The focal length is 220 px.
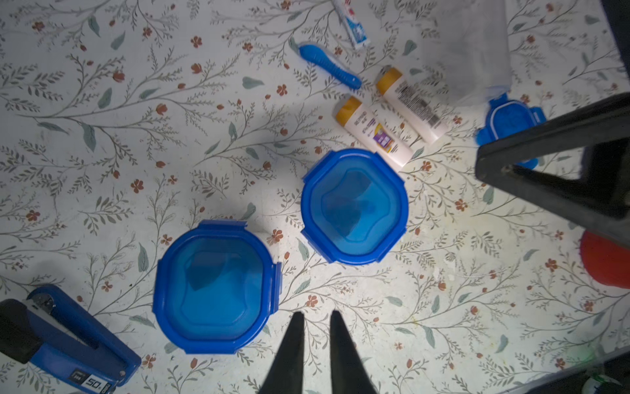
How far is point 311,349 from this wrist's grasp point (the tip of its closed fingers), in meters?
0.24

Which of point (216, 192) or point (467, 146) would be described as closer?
point (216, 192)

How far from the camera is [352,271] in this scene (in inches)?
12.11

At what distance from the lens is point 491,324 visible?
0.32 meters

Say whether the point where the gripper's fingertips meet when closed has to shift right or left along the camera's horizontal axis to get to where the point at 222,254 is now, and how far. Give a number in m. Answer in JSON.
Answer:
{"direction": "left", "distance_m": 0.065}

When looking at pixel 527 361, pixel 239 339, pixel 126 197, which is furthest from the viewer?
pixel 527 361

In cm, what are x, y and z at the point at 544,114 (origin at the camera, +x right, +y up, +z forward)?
(37.6, 12.7, 35.9)

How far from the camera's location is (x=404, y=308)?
30.8 centimetres

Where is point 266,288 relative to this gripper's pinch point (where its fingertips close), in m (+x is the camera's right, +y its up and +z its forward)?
(-0.034, -0.011, 0.064)

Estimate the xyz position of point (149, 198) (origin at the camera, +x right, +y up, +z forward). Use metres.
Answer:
(-0.220, -0.002, 0.295)

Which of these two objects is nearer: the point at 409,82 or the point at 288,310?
the point at 288,310

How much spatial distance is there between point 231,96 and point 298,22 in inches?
6.03

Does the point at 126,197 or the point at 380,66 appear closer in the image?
the point at 126,197

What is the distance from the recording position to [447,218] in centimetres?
32.9

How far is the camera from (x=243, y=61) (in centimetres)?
32.8

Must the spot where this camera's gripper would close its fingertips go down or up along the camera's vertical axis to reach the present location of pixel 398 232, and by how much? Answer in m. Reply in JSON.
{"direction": "up", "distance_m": 0.026}

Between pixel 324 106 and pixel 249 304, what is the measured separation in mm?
273

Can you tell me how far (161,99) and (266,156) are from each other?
0.17m

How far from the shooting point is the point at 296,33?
34.1 cm

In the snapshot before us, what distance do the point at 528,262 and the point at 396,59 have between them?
0.35 meters

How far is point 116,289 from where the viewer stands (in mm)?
279

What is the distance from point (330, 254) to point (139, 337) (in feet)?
0.95

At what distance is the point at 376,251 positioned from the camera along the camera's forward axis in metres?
0.16

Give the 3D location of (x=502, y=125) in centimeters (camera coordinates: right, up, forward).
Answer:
(30.2, 10.7, 35.1)

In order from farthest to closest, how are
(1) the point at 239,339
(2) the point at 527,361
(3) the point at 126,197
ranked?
(2) the point at 527,361 > (3) the point at 126,197 > (1) the point at 239,339

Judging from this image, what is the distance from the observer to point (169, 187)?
299mm

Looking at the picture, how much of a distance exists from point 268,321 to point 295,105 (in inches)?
11.25
